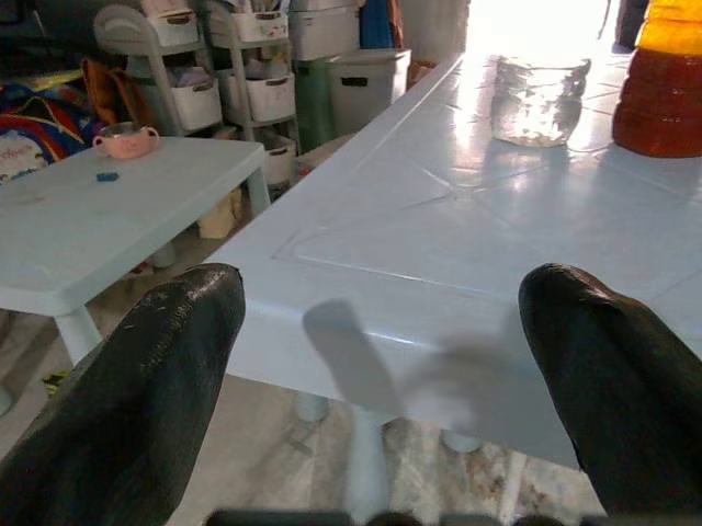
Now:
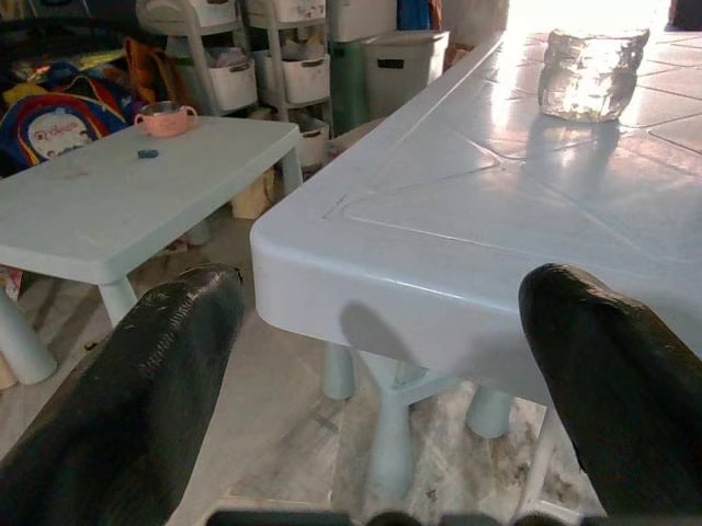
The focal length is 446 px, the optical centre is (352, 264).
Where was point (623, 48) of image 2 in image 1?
[567, 77]
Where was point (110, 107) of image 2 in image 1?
[67, 129]
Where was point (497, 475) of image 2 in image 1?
[473, 489]
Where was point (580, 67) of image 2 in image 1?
[528, 95]
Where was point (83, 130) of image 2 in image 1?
[39, 153]
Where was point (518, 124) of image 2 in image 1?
[473, 149]
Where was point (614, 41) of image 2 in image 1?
[558, 70]
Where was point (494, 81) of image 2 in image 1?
[450, 105]
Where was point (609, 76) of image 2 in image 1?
[555, 103]
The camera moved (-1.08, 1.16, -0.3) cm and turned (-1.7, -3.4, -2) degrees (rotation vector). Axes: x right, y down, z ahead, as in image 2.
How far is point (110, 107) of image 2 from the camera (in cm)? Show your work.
Match in image 1: (67, 129)
Lens distortion: small
Corrected for the turn = (67, 129) rotated by (1.7, 3.4, 2) degrees = (105, 110)
Shift in x = 105 - 110 = -5 px, too small to triangulate
Depth by eye ≈ 132.9 cm
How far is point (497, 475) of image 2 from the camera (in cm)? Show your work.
Match in image 1: (473, 489)
Lens distortion: small
Corrected for the turn = (473, 489) rotated by (1.7, 3.4, 2) degrees = (492, 481)
Shift in y = 481 - 475 = 6 px, too small to triangulate
Depth by eye ≈ 83.3 cm
